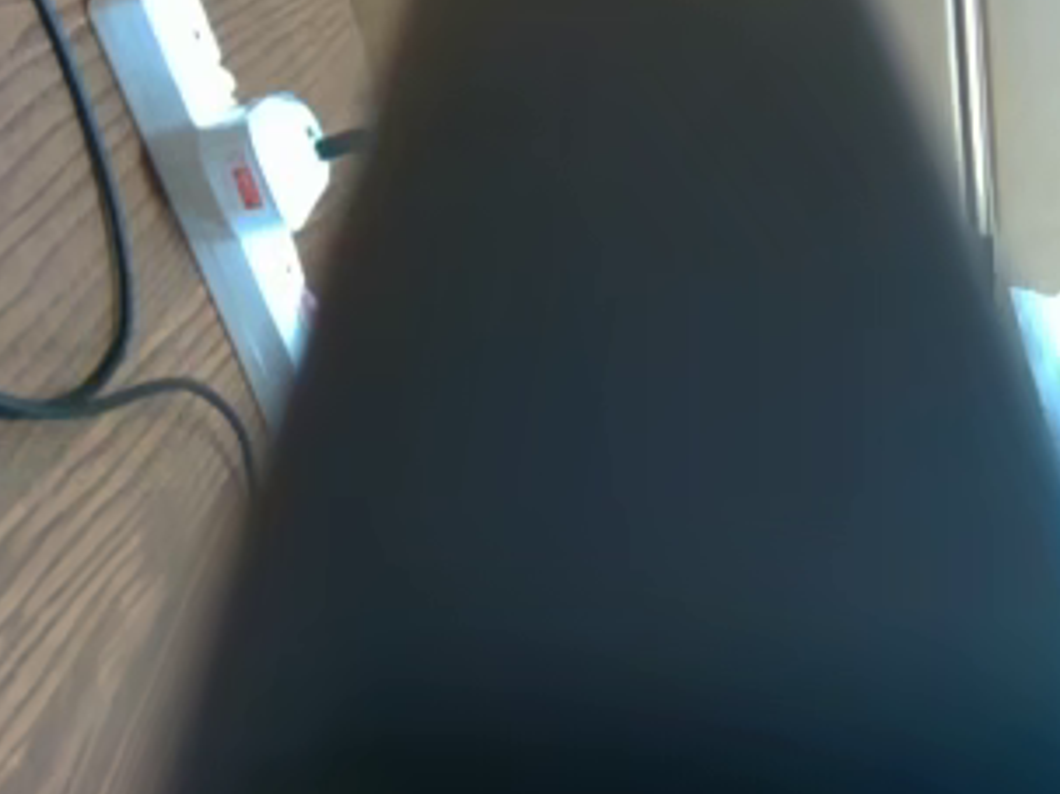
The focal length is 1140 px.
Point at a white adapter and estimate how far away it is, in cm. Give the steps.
Pixel: (236, 159)
Edge pixels: (174, 214), (315, 151)
Apparent size = √((315 - 174)² + (214 - 151)²) = 154 px
Actual size ≈ 6.4 cm
Distance from the camera = focal length × actual size / apparent size = 1140 × 6.4 / 154 = 47.4 cm
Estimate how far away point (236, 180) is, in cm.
45.7
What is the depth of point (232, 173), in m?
0.456
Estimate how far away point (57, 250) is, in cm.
38.4
